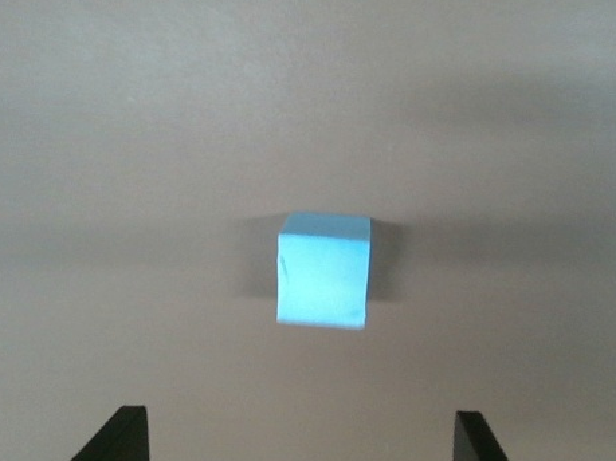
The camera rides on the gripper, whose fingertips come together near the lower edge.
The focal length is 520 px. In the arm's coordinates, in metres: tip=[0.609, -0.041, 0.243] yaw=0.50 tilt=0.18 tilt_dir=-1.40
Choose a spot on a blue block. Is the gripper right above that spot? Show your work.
Blue block: at (322, 261)
Where the gripper would land: (334, 265)
Error right in the image ≈ -0.008 m
Error up in the image ≈ 0.002 m
Image right, in the arm's axes = (cos(yaw), sin(yaw)) = (cos(0.50), sin(0.50)) = (0.878, 0.479)
Image up, in the arm's axes = (-sin(yaw), cos(yaw)) = (-0.479, 0.878)
Move = error right × image right + error up × image up = -0.008 × (0.878, 0.479) + 0.002 × (-0.479, 0.878) = (-0.008, -0.002) m
Goal = tip + move = (0.609, -0.041) + (-0.008, -0.002) = (0.601, -0.043) m
Length of the move = √((-0.008)² + (-0.002)²) = 0.008 m
Lined up (within 0.02 m)? 0.008 < 0.02, so yes
